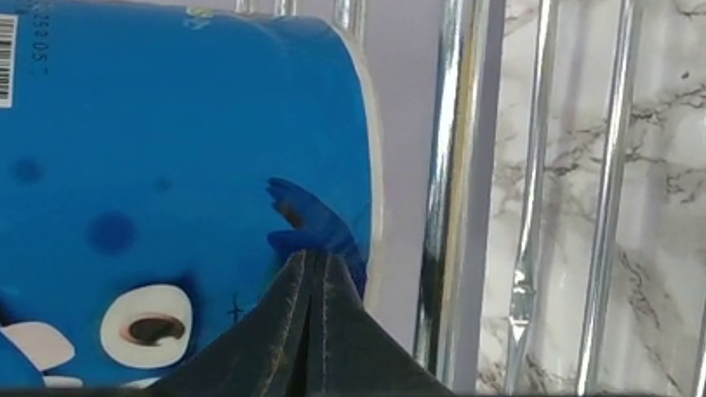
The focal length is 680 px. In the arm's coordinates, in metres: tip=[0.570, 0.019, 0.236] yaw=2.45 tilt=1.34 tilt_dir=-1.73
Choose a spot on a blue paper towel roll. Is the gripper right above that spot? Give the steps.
Blue paper towel roll: at (99, 173)
Spot straight below the gripper: (316, 266)
Gap right in the picture ≈ 0.008 m (as if seen from straight overhead; perspective puts the point's pixel left of the landing spot)
Gap up in the picture ≈ 0.017 m
Picture right, in the arm's axes = (cos(yaw), sin(yaw)) = (cos(2.45), sin(2.45)) = (-0.770, 0.638)
Picture up, in the arm's axes = (-sin(yaw), cos(yaw)) = (-0.638, -0.770)
Move = gap right * picture right + gap up * picture up = 0.008 * (-0.770, 0.638) + 0.017 * (-0.638, -0.770) = (-0.017, -0.008) m
New position = tip + move = (0.570, 0.019) + (-0.017, -0.008) = (0.553, 0.011) m
Distance to move = sqrt((-0.017)^2 + (-0.008)^2) = 0.019 m
Lined up (within 0.02 m)? 0.019 < 0.02, so yes
